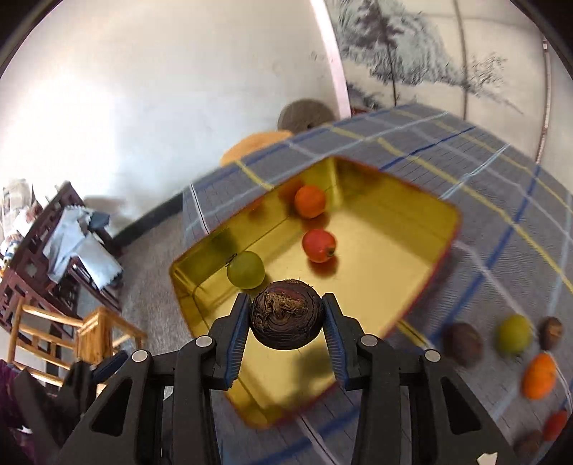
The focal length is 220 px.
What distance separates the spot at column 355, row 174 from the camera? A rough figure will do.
10 inches
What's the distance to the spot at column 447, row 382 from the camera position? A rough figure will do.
2 inches
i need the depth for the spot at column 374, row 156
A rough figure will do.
13 inches
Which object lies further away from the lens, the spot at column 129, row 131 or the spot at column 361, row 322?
the spot at column 129, row 131
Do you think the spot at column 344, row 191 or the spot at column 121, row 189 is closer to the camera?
the spot at column 344, row 191
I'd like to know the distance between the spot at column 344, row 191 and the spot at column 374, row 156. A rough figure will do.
4 inches
